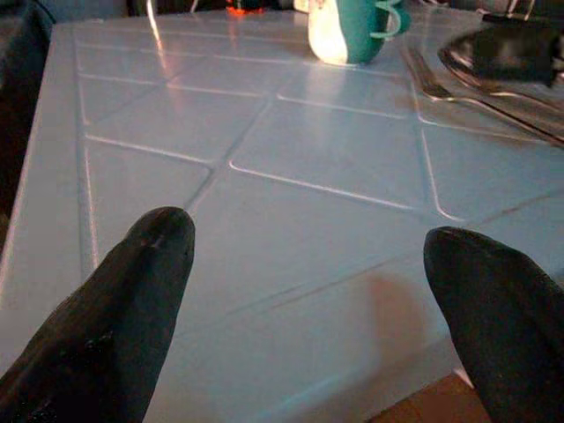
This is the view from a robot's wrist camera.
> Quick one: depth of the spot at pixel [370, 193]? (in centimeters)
around 18.0 cm
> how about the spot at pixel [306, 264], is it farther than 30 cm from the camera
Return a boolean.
false
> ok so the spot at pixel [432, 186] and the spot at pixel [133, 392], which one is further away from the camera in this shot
the spot at pixel [432, 186]
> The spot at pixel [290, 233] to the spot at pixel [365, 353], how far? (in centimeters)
around 6.0 cm
